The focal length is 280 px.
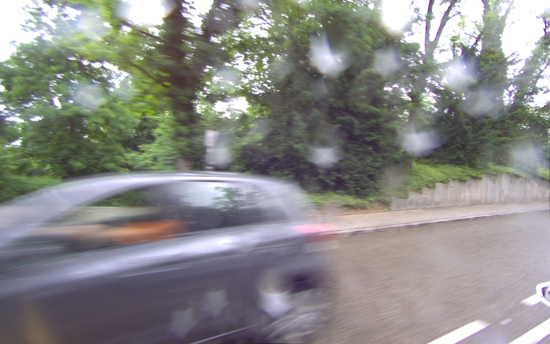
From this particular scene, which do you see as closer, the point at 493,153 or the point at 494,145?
the point at 494,145

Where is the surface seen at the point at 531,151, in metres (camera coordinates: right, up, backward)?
(16.67, 1.43, -18.50)

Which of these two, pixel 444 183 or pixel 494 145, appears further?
pixel 494 145

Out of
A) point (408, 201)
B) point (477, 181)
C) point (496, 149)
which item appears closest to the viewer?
point (408, 201)

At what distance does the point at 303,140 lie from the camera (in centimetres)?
977

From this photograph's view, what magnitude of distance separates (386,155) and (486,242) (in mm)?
5951

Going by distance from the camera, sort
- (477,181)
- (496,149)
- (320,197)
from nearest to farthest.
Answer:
(320,197)
(477,181)
(496,149)

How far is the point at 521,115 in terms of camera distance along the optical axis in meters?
18.6

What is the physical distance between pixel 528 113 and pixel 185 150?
22.0 meters

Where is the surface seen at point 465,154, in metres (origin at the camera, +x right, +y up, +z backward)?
(9.96, 0.99, -14.95)

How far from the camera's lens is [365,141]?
11951 mm

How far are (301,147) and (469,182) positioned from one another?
430 inches

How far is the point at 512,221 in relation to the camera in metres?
9.55

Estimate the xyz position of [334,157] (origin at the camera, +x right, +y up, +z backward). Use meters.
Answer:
(2.17, 0.62, -10.72)

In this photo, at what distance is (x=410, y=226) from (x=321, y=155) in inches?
152

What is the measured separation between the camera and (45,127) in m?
19.0

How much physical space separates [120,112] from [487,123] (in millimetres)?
23779

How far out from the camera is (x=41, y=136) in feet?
61.5

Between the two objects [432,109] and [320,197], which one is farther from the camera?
[432,109]

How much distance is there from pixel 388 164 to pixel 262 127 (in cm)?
573

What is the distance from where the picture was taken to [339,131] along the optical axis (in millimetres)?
11264

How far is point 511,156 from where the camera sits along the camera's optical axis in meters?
18.9

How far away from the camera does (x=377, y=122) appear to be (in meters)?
11.2
